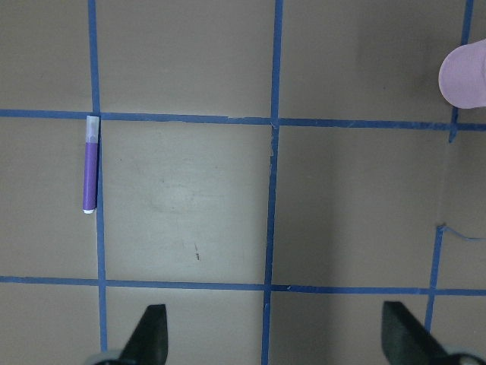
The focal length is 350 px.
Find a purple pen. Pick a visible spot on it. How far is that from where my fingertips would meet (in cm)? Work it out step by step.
Where the fingertips would meet: pixel (272, 310), depth ≈ 16.0 cm
Purple pen: pixel (92, 121), depth ≈ 47.1 cm
Forward = object depth - fingertip depth = 47.1 - 16.0 = 31.1 cm
Right of the fingertips ≈ -21.7 cm
Down from the fingertips ≈ -14.1 cm
Distance = √(forward² + right² + down²) = √(31.1² + (-21.7)² + (-14.1)²) = 40.5 cm
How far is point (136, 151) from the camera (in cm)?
48.4
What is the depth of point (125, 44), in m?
0.461
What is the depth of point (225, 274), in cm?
51.3
